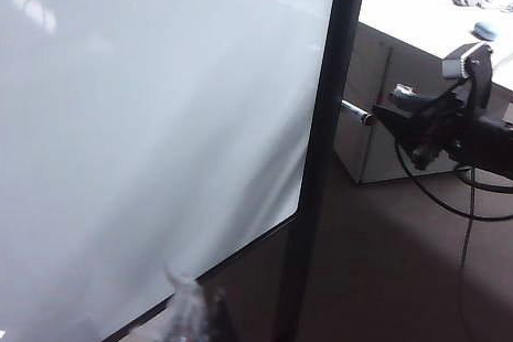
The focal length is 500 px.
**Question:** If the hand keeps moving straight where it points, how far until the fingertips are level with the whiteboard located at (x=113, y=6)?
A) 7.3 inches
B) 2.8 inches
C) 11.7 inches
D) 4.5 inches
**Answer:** C

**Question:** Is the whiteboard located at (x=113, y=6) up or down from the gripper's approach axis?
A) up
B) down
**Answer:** B

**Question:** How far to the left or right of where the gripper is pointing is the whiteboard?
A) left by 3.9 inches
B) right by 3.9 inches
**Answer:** A

